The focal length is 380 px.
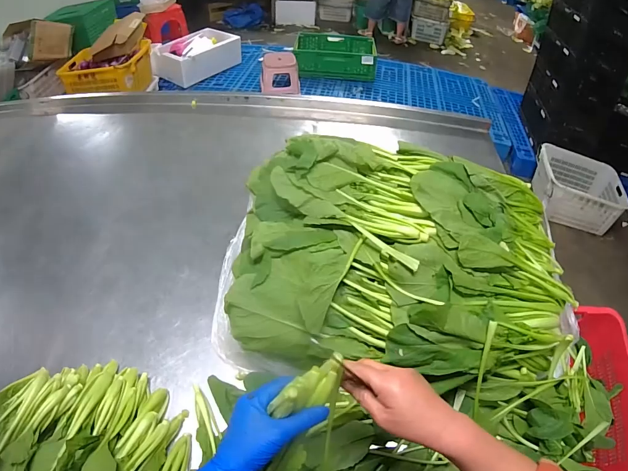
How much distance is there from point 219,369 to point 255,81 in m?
2.429

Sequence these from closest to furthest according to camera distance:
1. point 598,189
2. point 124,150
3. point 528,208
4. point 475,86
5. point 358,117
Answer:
point 528,208 → point 124,150 → point 358,117 → point 598,189 → point 475,86

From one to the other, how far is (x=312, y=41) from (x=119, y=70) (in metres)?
1.571

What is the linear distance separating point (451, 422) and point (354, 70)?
2611mm

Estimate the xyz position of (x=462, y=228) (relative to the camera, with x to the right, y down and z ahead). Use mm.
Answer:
(235, -9, 570)

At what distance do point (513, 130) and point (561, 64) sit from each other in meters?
0.666

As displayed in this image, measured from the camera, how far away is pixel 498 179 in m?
0.655

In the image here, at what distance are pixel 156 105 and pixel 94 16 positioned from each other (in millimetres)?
1783

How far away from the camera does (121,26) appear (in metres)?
1.904

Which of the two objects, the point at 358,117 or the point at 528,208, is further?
the point at 358,117

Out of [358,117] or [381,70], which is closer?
[358,117]

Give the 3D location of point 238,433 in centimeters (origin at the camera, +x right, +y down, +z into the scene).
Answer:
(-7.0, 18.7, 31.7)

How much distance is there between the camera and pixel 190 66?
2.369 m

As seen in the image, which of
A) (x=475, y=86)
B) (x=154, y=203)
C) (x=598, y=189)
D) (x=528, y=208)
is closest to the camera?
(x=528, y=208)

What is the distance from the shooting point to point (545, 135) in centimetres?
195.7

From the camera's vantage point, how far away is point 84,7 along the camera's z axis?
6.629 ft

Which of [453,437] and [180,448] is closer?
[453,437]

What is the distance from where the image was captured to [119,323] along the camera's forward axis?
0.659m

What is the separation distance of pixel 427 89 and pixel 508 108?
2.201ft

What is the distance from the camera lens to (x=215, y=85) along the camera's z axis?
2552 mm

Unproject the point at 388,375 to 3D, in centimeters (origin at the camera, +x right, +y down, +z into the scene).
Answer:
(7.1, 13.6, 34.5)

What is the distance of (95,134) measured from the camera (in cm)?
103.5

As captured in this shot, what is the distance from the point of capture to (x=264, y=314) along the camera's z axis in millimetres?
546
